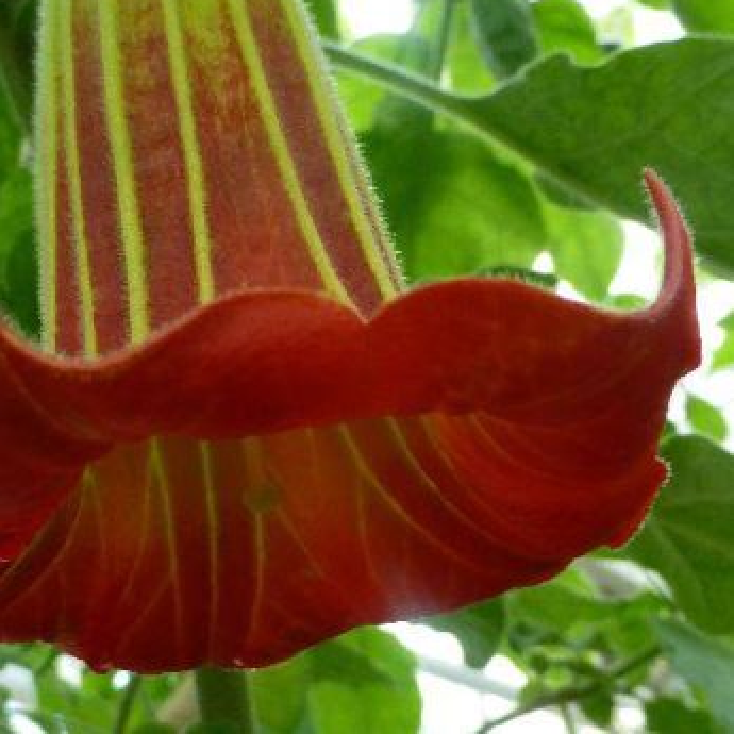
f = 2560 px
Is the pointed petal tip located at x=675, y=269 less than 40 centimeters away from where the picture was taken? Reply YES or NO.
YES
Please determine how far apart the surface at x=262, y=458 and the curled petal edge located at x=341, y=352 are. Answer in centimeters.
9.3 centimeters
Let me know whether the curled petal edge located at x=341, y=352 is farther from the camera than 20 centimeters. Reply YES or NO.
YES
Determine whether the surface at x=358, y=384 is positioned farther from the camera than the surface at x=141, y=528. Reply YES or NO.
NO
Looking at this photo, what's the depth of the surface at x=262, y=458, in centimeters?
37.7 centimeters
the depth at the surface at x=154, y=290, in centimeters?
33.7 centimeters
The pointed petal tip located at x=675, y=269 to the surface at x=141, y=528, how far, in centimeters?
10.7 centimeters
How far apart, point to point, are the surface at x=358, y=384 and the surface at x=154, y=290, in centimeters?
5.4 centimeters
